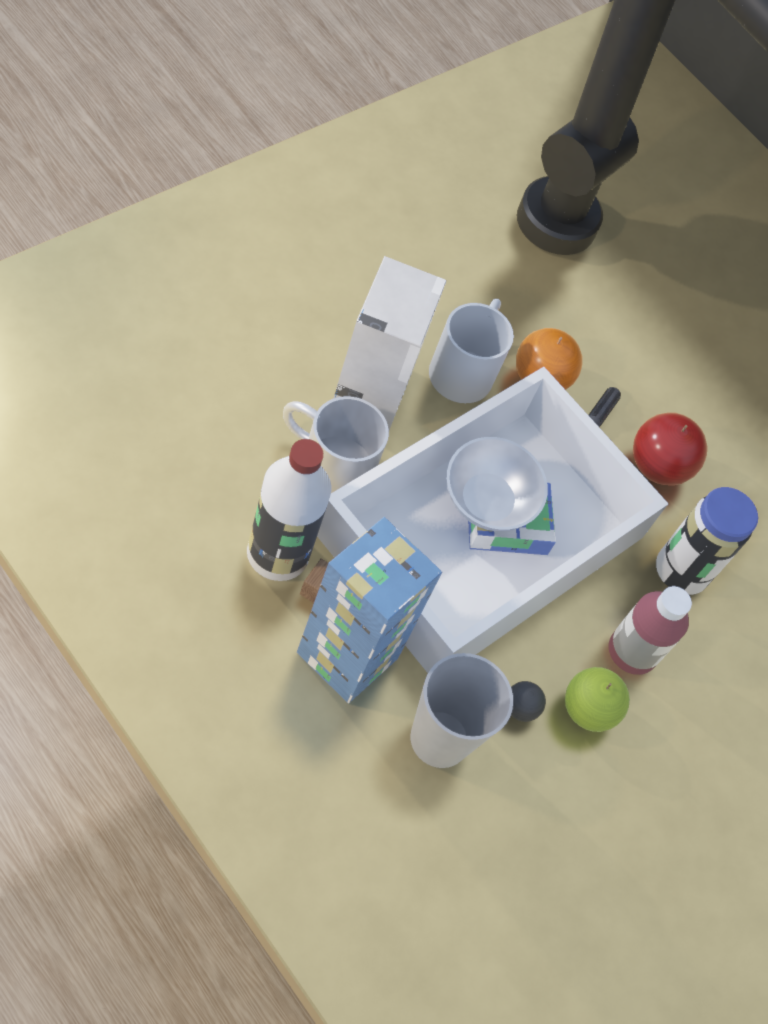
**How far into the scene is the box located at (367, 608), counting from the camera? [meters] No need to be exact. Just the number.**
1.2

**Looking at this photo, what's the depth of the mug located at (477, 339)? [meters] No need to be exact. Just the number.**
1.6

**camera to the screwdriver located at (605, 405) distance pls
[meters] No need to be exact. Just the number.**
1.6

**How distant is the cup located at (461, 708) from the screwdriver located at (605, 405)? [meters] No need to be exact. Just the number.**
0.4

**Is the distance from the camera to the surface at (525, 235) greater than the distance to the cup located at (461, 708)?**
yes

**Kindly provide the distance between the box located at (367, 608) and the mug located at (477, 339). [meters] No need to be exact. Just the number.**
0.5

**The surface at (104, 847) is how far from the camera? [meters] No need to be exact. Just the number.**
2.1

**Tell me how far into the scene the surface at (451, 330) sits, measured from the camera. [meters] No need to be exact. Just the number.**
1.6

